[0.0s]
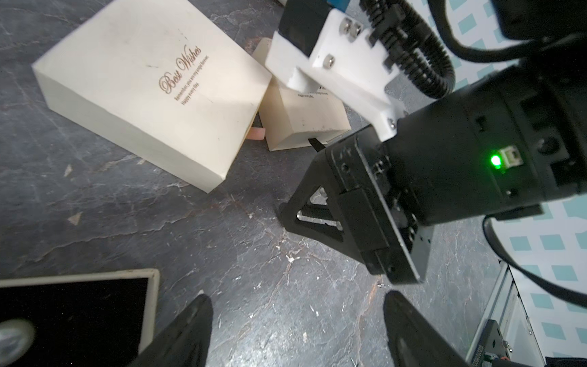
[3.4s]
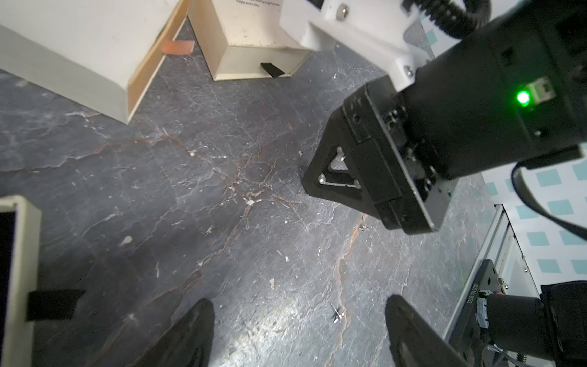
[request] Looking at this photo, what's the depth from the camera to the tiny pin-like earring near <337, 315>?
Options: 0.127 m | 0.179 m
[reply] 0.179 m
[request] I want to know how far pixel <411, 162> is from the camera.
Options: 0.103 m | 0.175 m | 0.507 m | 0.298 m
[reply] 0.103 m
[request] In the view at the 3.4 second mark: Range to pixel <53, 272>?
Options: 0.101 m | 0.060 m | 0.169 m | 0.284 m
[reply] 0.101 m
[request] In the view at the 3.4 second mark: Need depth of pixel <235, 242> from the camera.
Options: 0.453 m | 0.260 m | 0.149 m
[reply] 0.149 m
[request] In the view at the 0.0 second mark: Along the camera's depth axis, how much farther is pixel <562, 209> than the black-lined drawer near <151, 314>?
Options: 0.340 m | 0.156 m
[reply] 0.340 m
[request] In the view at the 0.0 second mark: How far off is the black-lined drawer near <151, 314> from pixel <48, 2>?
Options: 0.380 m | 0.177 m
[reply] 0.177 m
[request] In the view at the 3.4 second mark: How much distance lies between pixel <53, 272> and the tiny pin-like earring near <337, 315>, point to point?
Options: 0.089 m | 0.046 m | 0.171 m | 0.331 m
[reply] 0.171 m
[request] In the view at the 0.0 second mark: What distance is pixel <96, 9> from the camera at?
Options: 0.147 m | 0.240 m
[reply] 0.147 m
